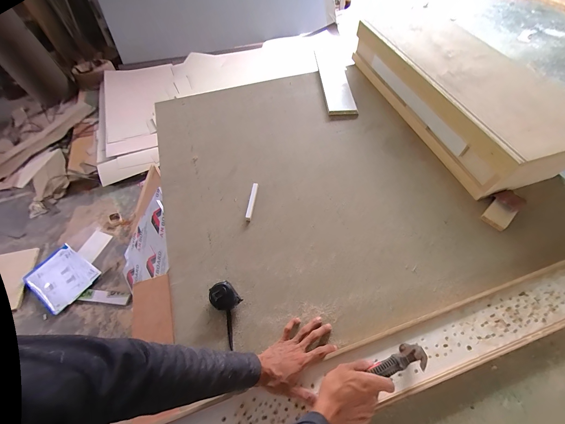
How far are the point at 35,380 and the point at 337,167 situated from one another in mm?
777

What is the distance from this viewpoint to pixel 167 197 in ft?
2.495

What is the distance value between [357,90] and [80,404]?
114.8cm

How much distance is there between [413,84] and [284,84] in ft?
1.593

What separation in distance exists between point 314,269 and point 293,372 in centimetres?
23.6

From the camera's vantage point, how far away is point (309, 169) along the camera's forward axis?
81.2cm

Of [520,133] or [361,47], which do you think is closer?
[520,133]

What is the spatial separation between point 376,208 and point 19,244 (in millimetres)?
2050

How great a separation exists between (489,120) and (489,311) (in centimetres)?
48.8

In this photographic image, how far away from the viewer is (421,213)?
70.4cm

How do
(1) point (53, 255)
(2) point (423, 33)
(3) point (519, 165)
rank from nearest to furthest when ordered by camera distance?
(3) point (519, 165) → (2) point (423, 33) → (1) point (53, 255)

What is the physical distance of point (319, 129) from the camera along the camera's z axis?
0.897 metres

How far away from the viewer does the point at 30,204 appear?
166.0 centimetres

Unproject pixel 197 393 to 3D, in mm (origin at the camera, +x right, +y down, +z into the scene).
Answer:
(-133, 283, 384)

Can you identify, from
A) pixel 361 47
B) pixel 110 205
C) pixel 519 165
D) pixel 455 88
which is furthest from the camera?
pixel 110 205

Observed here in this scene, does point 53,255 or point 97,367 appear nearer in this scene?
point 97,367

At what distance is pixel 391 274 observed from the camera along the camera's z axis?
62.1 centimetres

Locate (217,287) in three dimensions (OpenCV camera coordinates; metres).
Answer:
(-0.151, 0.177, 0.575)

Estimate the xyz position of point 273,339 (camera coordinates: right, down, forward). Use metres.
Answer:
(-0.019, 0.283, 0.545)

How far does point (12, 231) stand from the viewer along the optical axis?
1.526 meters

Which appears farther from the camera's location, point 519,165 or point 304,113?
point 304,113

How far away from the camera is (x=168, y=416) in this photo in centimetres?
45.4

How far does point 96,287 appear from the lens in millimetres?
1370
